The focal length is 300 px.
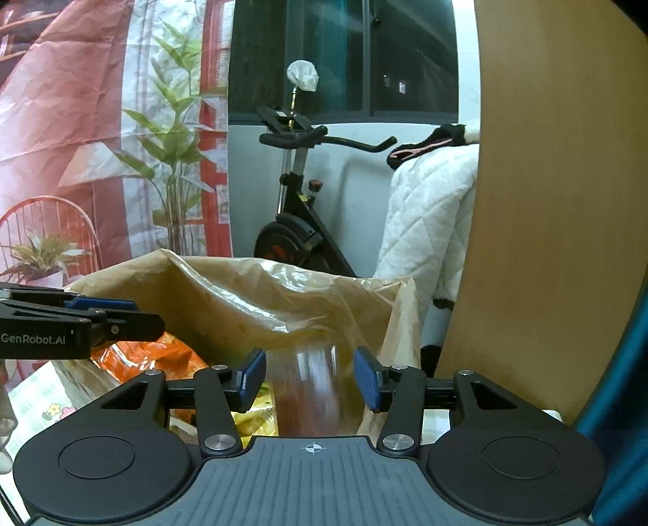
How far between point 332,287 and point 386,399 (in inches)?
8.02

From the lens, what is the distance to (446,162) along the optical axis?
59.5 centimetres

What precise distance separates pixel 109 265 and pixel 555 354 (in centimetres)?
121.2

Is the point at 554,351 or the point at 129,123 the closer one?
the point at 554,351

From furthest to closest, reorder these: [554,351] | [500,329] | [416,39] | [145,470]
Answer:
[416,39] > [500,329] > [554,351] > [145,470]

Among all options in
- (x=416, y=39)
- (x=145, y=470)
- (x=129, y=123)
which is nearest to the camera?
(x=145, y=470)

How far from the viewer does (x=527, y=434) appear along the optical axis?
0.049 meters

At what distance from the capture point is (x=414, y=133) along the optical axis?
105.0 centimetres

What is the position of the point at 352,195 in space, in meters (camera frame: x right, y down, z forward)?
(0.199, -0.403, 1.343)

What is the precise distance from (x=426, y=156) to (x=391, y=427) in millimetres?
749

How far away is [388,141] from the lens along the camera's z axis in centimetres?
108.0

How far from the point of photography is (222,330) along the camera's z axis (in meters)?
0.360

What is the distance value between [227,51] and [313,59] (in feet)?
2.944

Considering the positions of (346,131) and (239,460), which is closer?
(239,460)

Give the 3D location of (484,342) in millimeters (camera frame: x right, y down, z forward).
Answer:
(317, 110, 472)

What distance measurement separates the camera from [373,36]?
4.075 ft

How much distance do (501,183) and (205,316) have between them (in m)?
0.480

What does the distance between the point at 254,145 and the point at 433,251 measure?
110.3 cm

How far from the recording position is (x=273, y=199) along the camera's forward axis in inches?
56.98

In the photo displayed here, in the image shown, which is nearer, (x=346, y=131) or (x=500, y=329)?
(x=500, y=329)

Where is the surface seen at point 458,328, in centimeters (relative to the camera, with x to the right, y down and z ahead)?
(27.9, 8.7, 51.0)

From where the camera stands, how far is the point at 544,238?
35.3 cm

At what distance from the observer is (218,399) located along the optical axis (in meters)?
0.075
